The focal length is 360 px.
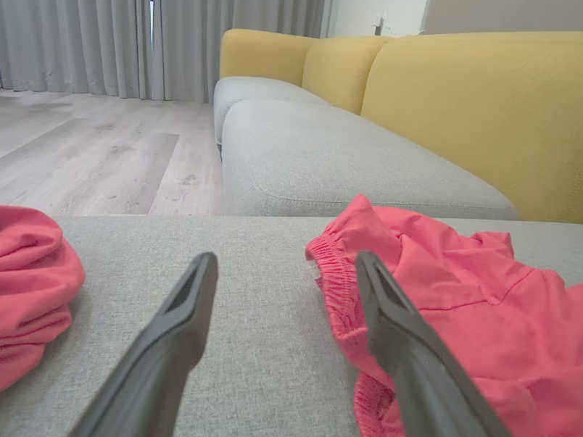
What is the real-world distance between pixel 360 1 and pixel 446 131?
6.196ft

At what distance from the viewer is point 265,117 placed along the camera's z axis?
1108mm

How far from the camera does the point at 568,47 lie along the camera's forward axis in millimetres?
717

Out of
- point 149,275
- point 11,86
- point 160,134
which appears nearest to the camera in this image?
point 149,275

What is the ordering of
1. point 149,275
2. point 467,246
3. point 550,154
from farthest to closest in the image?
point 550,154 → point 467,246 → point 149,275

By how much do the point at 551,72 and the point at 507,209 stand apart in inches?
11.61

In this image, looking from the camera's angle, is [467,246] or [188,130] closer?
[467,246]

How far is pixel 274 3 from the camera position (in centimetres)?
321.6

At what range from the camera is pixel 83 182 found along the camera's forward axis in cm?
137.7

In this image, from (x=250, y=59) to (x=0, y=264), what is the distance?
8.712 ft

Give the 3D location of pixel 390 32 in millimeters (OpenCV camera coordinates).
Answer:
(560, -1050, 2050)

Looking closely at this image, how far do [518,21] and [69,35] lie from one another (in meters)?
3.323

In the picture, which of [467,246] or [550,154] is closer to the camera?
[467,246]

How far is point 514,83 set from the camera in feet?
2.645

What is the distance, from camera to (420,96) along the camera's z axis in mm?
1178

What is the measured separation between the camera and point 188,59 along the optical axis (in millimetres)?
3264

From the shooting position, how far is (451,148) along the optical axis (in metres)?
0.992

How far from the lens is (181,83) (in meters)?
3.328

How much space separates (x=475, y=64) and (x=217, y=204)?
3.013 ft

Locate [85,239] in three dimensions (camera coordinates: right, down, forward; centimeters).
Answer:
(-18.9, 1.9, 32.0)

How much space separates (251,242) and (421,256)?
0.159 meters

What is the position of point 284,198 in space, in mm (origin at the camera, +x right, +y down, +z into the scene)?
(-12, -34, 604)
